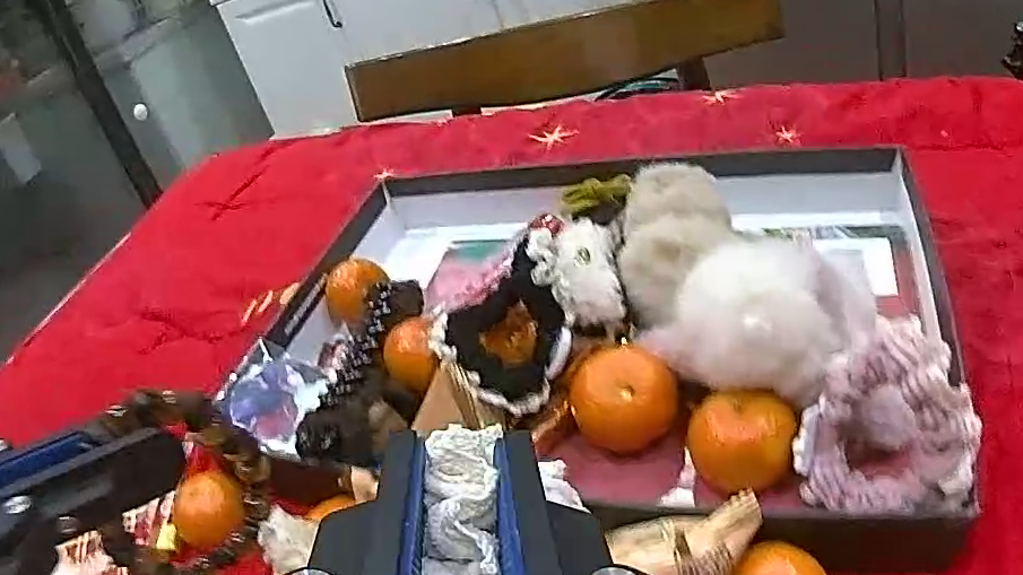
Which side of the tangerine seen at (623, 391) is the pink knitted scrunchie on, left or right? right
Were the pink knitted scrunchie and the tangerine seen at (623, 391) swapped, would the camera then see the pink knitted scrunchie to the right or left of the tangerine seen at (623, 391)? left
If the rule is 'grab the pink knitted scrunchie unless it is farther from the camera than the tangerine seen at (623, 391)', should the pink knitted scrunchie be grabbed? yes
